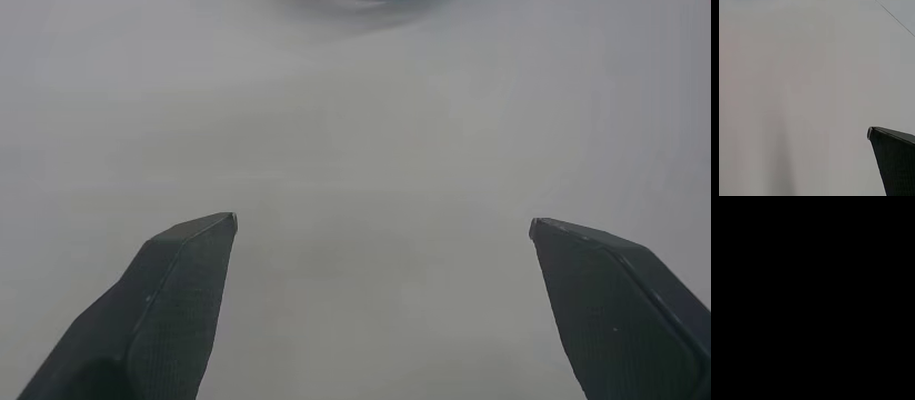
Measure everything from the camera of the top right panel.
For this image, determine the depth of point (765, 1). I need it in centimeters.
Maybe 27.1 centimeters.
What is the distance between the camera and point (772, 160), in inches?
Roughly 6.9 inches.
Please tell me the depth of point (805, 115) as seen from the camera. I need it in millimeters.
205 millimeters.
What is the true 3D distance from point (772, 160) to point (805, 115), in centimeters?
Just about 4.6 centimeters.
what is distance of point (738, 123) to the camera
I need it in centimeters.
It's 18.2 centimeters away.
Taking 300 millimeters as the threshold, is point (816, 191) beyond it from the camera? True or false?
false
